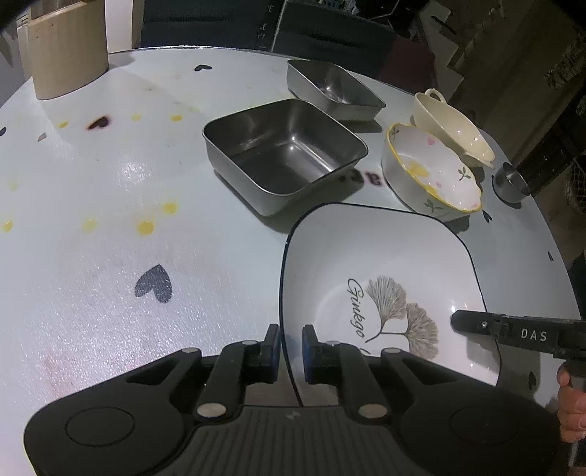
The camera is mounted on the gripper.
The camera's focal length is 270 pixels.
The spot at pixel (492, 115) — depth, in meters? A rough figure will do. About 1.83 meters.
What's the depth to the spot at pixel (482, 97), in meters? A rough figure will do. I'd say 1.80 meters.
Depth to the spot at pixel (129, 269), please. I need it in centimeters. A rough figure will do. The depth is 18 centimeters.
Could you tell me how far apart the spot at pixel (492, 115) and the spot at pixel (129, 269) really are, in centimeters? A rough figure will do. That's roughly 304 centimeters.
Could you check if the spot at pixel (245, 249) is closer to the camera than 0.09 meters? no
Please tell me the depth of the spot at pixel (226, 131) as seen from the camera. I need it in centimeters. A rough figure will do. Somewhere near 22 centimeters.
